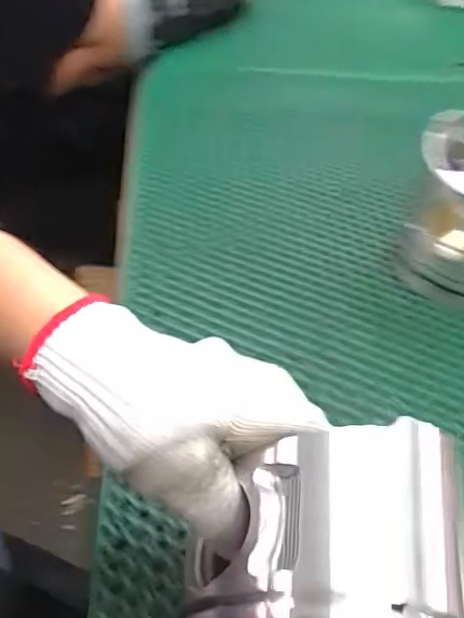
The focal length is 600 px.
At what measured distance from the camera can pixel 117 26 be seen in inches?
29.85

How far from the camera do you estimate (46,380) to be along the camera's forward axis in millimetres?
232

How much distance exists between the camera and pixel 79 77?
782 mm

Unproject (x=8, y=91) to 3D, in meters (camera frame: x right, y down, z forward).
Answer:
(-0.274, -0.254, 0.778)

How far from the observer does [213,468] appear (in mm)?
203

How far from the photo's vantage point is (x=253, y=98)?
2.369 feet

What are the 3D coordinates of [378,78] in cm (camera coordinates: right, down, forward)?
(16.7, -25.6, 77.1)

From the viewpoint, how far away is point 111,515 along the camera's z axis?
1.006 feet

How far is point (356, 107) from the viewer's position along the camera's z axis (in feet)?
2.310

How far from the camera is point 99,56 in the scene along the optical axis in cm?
77.0

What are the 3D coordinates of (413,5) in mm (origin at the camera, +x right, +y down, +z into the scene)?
(266, -434, 1013)

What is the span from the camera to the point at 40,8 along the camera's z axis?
0.731 metres
